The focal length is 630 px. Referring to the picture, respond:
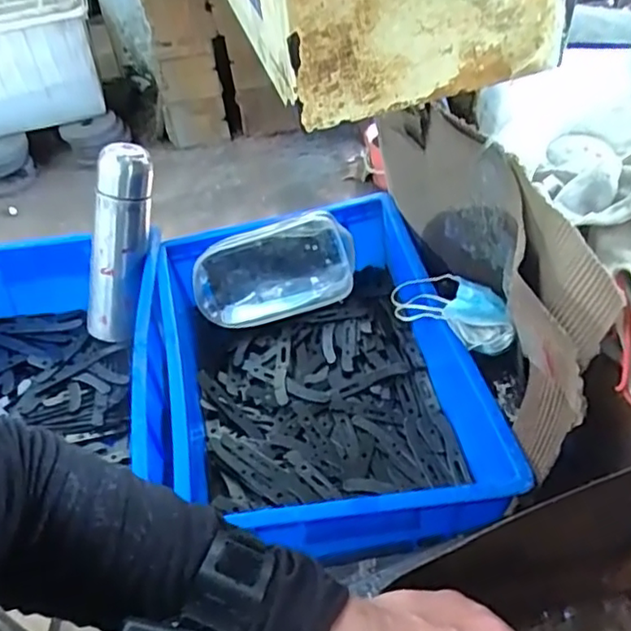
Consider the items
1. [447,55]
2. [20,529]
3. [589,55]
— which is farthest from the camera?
[589,55]

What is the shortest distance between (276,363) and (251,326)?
0.063 m

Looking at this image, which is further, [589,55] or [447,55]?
[589,55]

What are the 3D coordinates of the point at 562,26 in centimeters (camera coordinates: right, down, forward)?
(16.9, -19.8, 43.1)

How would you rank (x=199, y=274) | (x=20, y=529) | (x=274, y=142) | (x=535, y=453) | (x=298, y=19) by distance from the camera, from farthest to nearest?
(x=274, y=142) > (x=199, y=274) > (x=535, y=453) > (x=298, y=19) > (x=20, y=529)

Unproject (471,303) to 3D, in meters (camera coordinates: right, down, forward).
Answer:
(0.154, -0.012, 0.622)

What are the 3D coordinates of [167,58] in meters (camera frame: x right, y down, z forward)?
(-0.446, -0.774, 1.889)

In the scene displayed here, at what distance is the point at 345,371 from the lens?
0.746 meters

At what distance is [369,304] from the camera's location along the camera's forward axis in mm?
789

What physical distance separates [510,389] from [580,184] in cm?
25.2

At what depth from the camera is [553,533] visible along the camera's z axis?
441 mm

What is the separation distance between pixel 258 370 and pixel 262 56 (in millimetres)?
381

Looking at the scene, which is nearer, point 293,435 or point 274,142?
point 293,435

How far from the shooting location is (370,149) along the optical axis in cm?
192.2

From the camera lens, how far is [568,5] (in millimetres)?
424

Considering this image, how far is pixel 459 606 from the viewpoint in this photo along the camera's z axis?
360 mm

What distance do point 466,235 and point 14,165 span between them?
183.2 centimetres

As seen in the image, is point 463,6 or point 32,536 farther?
point 463,6

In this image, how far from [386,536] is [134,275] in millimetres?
426

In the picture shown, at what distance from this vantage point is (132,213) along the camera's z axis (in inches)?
28.10

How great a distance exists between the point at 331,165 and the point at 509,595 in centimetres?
170.1

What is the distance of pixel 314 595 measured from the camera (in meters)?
0.325

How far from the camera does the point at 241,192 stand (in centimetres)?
207.9
